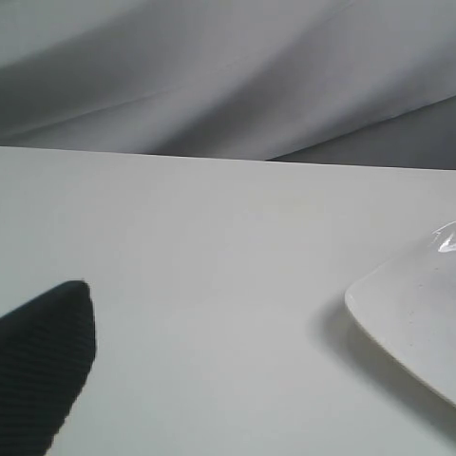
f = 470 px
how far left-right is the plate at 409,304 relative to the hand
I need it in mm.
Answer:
right by 112
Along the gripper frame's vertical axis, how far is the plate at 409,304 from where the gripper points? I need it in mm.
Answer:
down by 147
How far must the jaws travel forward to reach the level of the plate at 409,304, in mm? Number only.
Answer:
246
